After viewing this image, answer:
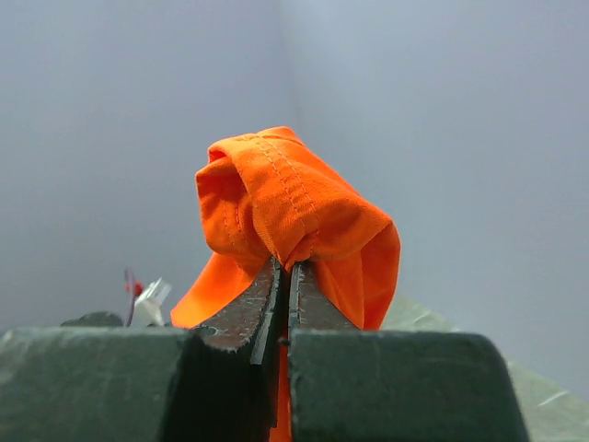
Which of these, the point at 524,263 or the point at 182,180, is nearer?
the point at 524,263

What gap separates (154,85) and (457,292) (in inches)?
29.07

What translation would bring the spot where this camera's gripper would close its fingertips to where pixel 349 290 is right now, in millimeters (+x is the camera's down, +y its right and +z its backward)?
(11, 25, 0)

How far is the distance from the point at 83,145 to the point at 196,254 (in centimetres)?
33.7

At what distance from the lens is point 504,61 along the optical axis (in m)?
0.478

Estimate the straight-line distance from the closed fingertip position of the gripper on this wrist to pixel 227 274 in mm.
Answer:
38

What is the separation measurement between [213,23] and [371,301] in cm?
73.2

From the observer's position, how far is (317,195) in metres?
0.130

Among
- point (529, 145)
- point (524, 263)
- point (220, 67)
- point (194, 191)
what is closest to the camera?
point (529, 145)

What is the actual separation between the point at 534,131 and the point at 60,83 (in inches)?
29.42

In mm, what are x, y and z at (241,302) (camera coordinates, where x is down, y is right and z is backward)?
(22, -16, -94)

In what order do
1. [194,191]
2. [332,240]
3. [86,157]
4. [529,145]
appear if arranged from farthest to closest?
1. [194,191]
2. [86,157]
3. [529,145]
4. [332,240]

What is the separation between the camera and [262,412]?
0.214ft

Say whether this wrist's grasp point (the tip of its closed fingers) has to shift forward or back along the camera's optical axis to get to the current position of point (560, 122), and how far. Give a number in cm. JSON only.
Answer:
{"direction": "forward", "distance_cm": 31.2}

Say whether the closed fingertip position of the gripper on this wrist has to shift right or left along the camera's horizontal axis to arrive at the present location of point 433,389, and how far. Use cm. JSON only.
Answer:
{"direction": "right", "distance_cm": 1.7}

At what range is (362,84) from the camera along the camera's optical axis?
2.289ft

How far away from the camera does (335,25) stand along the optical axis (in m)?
0.683

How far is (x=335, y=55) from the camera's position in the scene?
0.720 metres

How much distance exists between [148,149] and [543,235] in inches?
28.46

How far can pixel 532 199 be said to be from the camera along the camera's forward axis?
53.6 centimetres

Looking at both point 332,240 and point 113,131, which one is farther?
point 113,131

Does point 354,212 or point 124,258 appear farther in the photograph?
point 124,258

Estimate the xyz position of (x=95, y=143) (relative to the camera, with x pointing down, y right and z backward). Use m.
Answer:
(-0.142, -0.387, -0.672)

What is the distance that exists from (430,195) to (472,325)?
0.300 m

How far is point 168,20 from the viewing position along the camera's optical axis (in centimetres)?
67.3

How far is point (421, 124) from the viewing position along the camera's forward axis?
2.081ft

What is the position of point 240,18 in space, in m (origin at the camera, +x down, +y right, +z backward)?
(-0.419, -0.128, -0.752)
